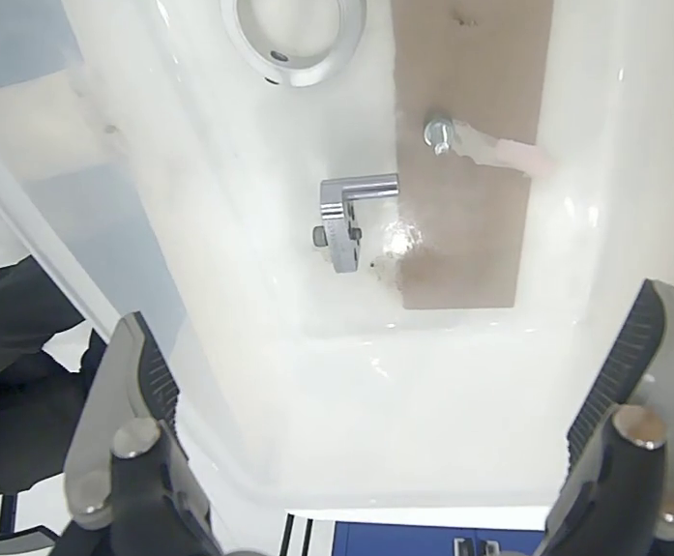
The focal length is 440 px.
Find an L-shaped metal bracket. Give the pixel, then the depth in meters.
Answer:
(344, 218), 0.212 meters

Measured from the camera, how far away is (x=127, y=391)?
9.8cm

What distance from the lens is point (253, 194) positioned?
22.1cm

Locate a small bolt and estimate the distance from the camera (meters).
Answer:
(439, 131), 0.187 meters

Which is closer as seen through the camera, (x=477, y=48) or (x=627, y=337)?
(x=627, y=337)

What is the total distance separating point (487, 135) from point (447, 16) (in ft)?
0.17

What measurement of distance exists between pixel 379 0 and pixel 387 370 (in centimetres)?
22.1

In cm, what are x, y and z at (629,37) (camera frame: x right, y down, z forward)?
(11.5, -9.5, 15.4)

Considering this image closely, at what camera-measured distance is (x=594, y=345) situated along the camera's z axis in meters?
0.27

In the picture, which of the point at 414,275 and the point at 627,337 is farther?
the point at 414,275

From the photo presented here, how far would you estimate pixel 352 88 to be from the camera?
182mm

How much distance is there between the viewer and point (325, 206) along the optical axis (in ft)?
0.69

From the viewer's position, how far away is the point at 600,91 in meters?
0.17

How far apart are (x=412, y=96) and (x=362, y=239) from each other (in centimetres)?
7.8

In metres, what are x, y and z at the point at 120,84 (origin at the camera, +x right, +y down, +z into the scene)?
(-0.087, -0.080, 0.191)

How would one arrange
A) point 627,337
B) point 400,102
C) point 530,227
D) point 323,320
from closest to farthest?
point 627,337 < point 400,102 < point 530,227 < point 323,320

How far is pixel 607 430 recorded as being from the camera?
0.07m

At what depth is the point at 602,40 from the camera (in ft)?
0.51

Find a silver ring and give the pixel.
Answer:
(290, 3)

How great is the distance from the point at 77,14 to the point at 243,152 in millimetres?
74
